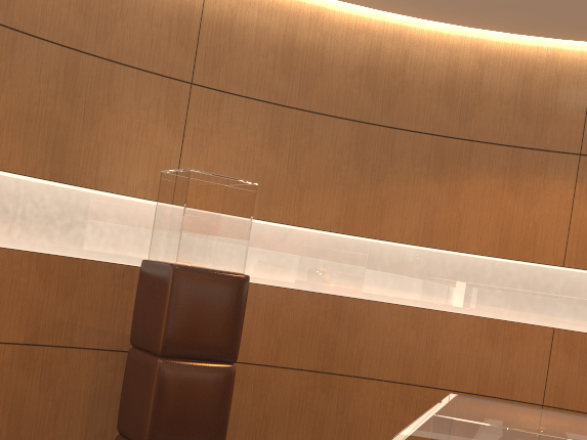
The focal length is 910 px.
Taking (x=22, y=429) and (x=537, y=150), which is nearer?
(x=22, y=429)

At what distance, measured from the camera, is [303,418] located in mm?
5867

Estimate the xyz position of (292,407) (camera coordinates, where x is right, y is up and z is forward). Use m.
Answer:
(-0.01, -1.22, 5.86)

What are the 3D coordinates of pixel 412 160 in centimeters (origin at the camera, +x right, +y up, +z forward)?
(79, 40, 602)

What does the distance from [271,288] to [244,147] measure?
35.7 inches

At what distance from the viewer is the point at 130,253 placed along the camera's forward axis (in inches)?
216

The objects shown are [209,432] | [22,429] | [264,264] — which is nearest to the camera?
[209,432]

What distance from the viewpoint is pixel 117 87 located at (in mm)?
5416

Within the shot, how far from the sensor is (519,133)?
19.6 ft

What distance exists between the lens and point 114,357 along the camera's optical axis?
17.9ft

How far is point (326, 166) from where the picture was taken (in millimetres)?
5955

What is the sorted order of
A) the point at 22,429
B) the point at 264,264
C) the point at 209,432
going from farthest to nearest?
the point at 264,264, the point at 22,429, the point at 209,432

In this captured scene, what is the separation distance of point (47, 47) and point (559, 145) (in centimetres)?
321

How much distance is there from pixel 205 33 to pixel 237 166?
2.71 feet

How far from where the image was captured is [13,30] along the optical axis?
5008 mm

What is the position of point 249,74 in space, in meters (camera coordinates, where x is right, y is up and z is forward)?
(-0.27, 0.91, 5.82)

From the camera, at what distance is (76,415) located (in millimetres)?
5325

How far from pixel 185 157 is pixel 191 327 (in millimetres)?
1309

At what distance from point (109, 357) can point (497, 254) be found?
8.39 ft

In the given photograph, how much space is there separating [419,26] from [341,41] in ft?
1.77

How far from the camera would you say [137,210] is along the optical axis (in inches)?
217

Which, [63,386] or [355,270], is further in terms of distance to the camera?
[355,270]
